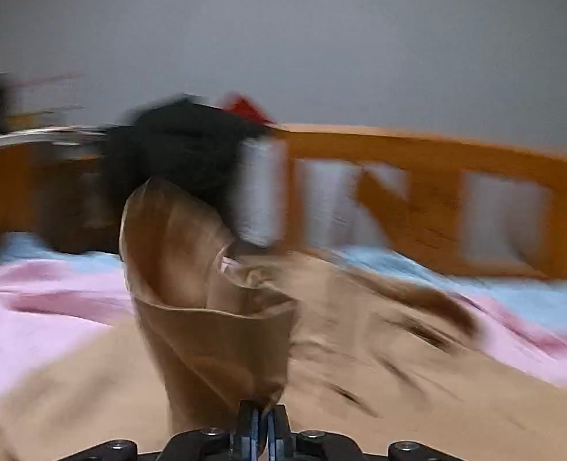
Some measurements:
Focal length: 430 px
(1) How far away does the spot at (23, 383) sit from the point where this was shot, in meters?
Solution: 0.324 metres.
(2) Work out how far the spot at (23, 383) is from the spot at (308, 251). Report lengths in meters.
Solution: 0.485 metres.
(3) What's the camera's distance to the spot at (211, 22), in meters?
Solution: 2.108 metres.
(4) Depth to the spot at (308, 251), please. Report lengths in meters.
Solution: 0.710 metres.
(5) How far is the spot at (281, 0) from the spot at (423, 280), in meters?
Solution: 1.930 metres.
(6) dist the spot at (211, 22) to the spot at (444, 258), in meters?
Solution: 1.952 metres.
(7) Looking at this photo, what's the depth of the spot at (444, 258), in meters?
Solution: 0.669 metres.
